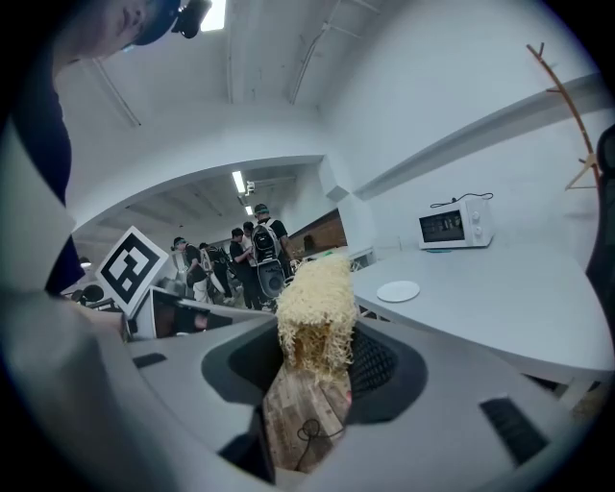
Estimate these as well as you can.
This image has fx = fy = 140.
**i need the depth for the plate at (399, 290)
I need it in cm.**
about 45.8 cm

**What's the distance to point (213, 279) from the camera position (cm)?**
about 219.2 cm

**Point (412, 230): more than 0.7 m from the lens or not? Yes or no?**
yes

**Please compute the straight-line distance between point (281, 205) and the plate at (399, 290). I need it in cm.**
about 583.7 cm

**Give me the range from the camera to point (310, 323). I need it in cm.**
about 8.3 cm

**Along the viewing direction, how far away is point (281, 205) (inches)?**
about 227.8 in

